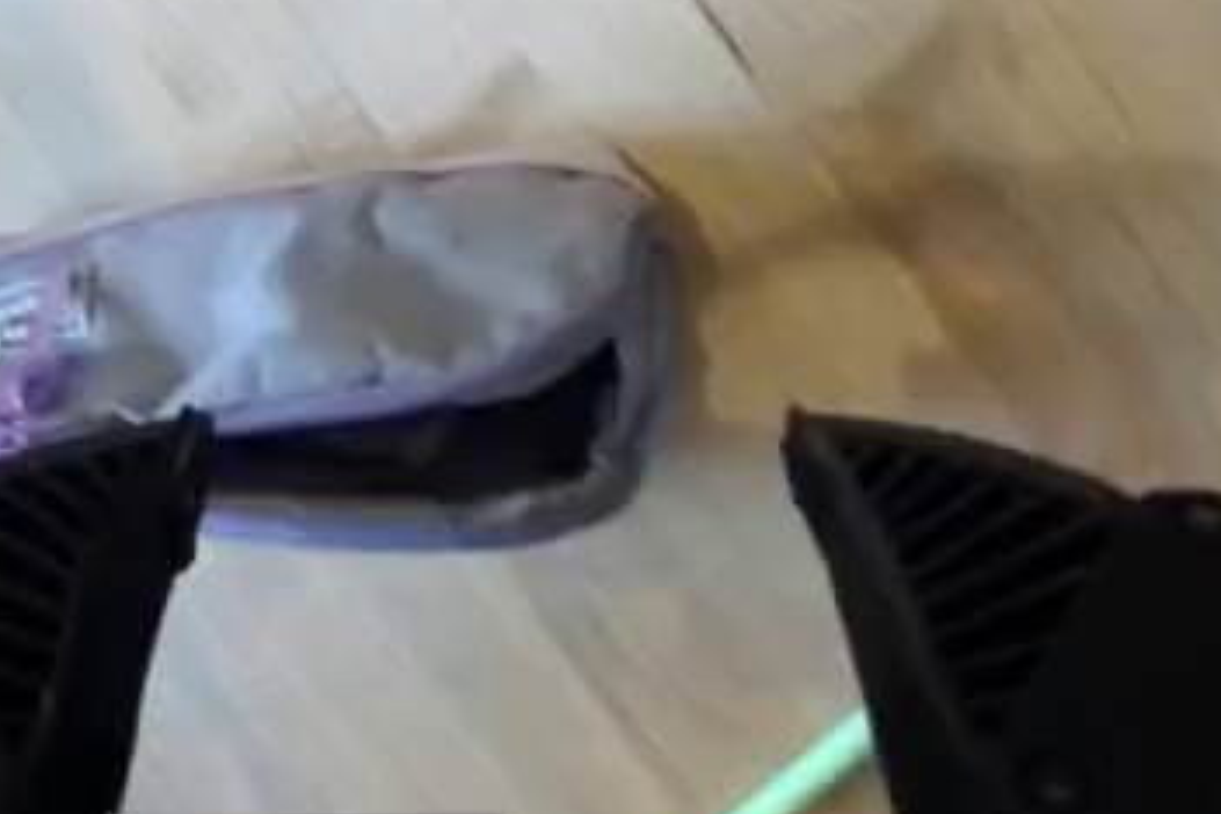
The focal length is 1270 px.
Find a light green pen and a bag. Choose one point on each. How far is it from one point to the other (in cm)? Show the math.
Light green pen: at (833, 760), depth: about 34.0 cm
Bag: at (408, 321), depth: about 27.8 cm
Gap across the image: about 15.9 cm
Depth gap = 34.0 - 27.8 = 6.2 cm
Distance = sqrt(gap across the image^2 + depth gap^2) = sqrt(15.9^2 + 6.2^2) = 17.1 cm
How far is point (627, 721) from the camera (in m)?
0.361
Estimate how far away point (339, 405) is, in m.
0.273
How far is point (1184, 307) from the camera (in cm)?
30.7
